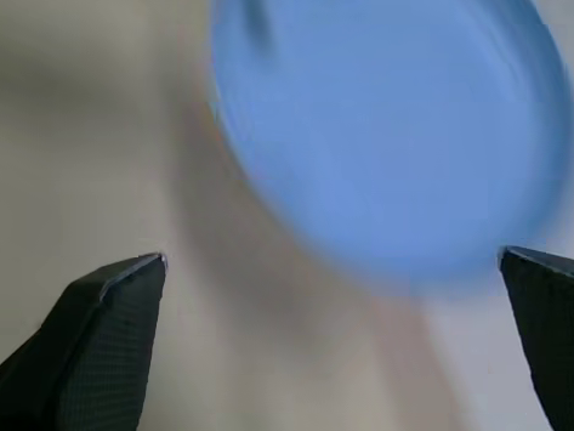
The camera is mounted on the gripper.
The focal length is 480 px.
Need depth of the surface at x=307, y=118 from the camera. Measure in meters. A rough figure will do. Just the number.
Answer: 0.21
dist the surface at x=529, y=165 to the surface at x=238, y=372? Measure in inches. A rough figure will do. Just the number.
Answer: 8
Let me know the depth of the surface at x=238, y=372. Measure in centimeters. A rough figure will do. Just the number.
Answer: 30
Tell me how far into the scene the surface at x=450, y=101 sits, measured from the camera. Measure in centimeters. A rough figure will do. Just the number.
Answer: 23
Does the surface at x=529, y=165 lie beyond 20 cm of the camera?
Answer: yes
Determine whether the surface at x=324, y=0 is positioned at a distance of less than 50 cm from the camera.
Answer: yes
